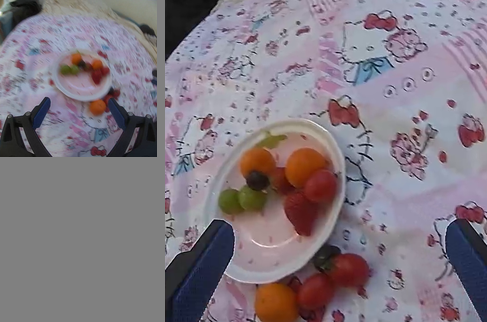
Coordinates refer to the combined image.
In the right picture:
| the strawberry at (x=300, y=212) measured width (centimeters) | 4.0 |
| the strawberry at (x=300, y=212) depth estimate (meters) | 0.272 |
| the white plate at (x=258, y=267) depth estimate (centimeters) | 27.0 |
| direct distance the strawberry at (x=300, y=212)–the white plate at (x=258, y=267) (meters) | 0.077 |
